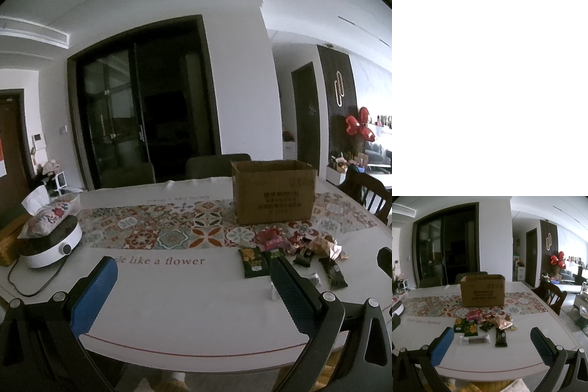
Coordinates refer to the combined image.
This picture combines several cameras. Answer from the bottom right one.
The range from the camera to the patterned runner @ (433, 306) is 53.2 cm.
The range from the camera to the dark bar @ (501, 337) is 30.5 cm.
The range from the camera to the cardboard box @ (483, 291) is 47.2 cm.
Width-wise, the dark bar @ (501, 337) comes in at 3.5 cm.
